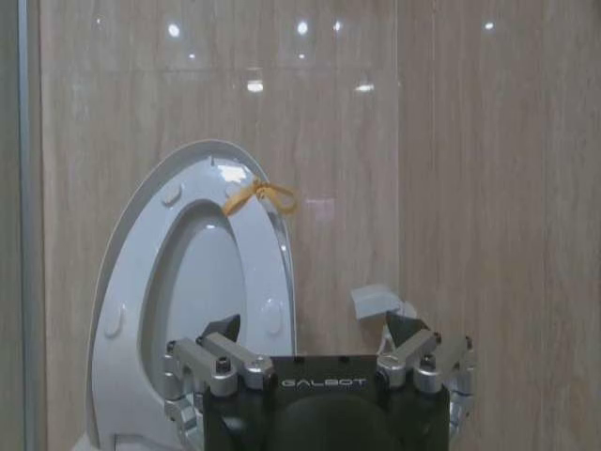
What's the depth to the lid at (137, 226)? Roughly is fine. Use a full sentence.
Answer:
The z-distance from the camera to the lid at (137, 226) is 625 millimeters.
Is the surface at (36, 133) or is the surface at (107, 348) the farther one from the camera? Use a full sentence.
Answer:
Ranking the surface at (36, 133) and the surface at (107, 348) by depth, the farther comes out as the surface at (36, 133).
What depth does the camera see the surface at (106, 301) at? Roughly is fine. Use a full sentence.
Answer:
In camera coordinates, the surface at (106, 301) has a depth of 580 millimeters.
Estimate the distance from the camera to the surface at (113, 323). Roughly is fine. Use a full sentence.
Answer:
The surface at (113, 323) has a depth from the camera of 564 millimeters.
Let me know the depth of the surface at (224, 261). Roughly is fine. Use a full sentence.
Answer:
The image puts the surface at (224, 261) at a depth of 643 millimeters.
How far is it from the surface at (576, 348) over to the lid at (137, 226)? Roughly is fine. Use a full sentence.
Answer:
The distance of the surface at (576, 348) from the lid at (137, 226) is about 707 millimeters.
